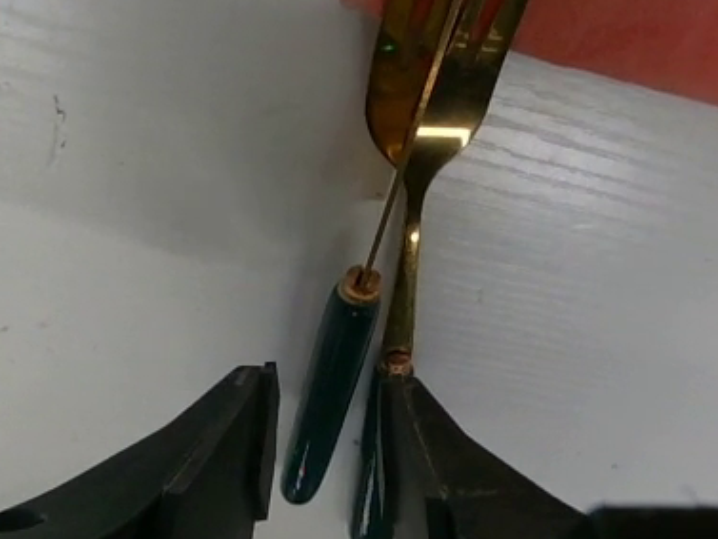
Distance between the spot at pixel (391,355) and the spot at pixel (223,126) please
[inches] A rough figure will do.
3
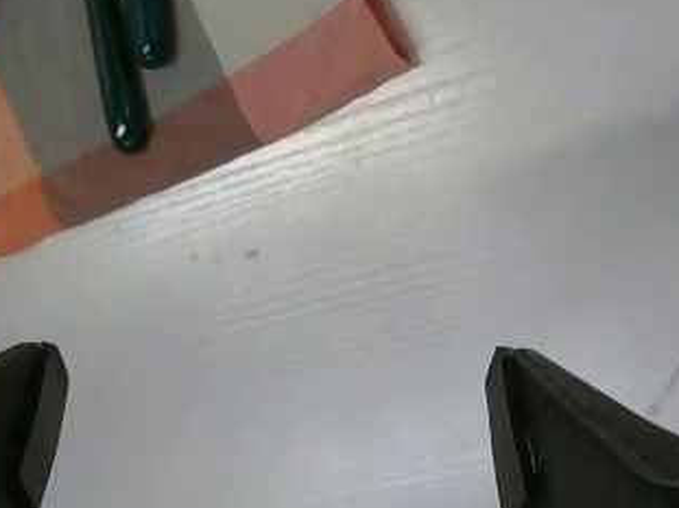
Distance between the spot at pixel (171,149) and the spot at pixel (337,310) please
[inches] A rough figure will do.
4
